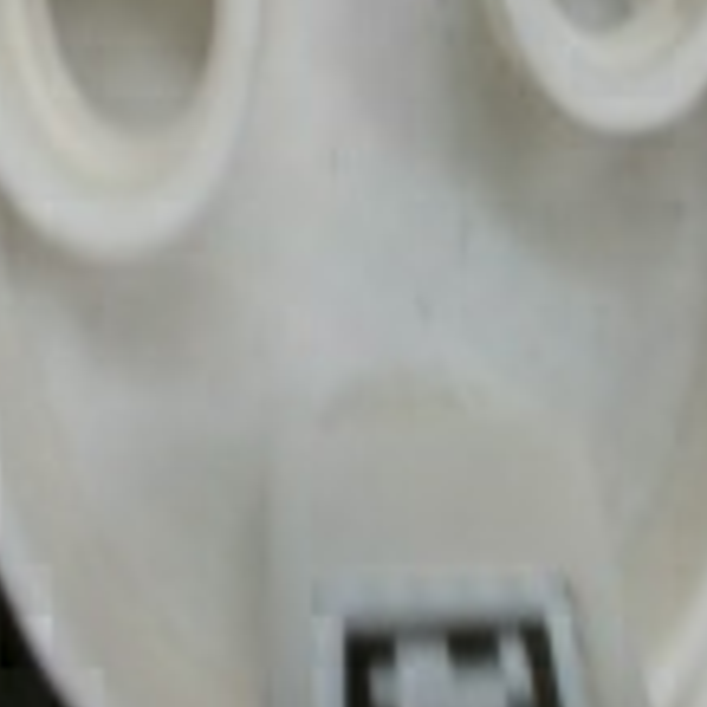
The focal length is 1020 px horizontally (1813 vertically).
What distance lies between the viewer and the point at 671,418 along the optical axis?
0.449ft

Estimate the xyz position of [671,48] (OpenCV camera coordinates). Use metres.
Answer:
(0.036, -0.019, 0.114)

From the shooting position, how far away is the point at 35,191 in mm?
116

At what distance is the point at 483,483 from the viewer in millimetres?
113

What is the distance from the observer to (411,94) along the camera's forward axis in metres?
0.133

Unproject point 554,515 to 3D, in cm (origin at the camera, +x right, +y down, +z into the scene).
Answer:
(2.2, 1.0, 10.8)

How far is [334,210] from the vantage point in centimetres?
13.5

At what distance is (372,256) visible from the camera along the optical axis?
0.136 metres

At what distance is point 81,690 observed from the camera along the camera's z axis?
0.122 m

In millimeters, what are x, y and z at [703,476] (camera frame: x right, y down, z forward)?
(45, 9, 129)

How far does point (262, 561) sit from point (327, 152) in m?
0.032

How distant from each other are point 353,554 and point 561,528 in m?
0.022

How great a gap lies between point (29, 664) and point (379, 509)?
2.64 inches

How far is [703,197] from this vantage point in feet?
0.439

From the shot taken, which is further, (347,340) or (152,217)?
(347,340)

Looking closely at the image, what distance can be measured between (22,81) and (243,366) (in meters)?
0.034

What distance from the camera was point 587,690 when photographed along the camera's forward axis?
0.306ft

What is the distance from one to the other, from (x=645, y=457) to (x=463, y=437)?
0.109 feet

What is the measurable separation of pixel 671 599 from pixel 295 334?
0.052m

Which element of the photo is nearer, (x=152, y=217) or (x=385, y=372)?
(x=152, y=217)
